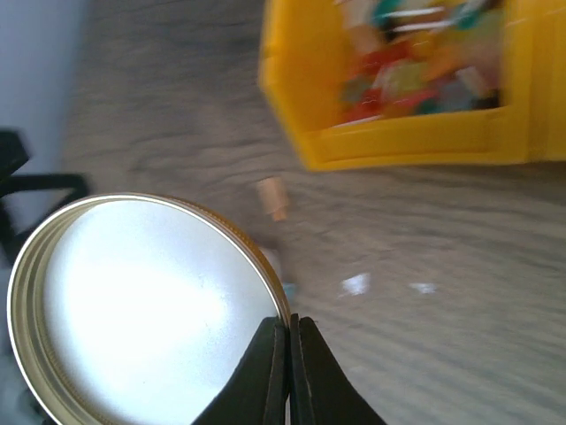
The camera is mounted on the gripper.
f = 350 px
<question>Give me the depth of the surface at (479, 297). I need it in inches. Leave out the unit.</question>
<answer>7.4</answer>
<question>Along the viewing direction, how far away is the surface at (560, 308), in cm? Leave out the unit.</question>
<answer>16.8</answer>
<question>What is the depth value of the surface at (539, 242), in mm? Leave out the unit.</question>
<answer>175</answer>
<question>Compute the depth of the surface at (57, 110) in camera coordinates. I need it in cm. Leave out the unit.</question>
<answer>55.1</answer>
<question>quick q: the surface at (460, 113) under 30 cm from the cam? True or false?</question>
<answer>true</answer>
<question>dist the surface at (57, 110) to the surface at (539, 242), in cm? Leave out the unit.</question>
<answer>64.5</answer>
